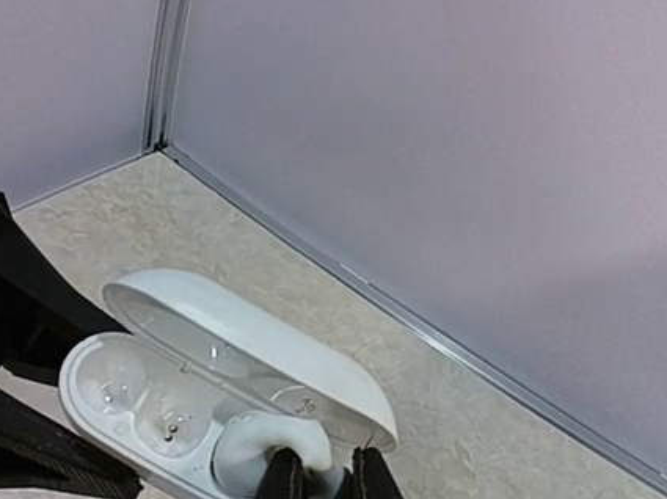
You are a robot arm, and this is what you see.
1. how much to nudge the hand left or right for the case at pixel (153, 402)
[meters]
Measured left/right from the fingertips, the case at pixel (153, 402) sits 0.033 m left.
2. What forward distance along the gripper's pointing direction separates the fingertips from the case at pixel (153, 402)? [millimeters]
Depth-wise, along the approach, the case at pixel (153, 402) lies in front of the fingers by 7 mm.
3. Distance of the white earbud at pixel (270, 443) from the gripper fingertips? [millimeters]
Measured at the fingertips, my distance to the white earbud at pixel (270, 443) is 14 mm.
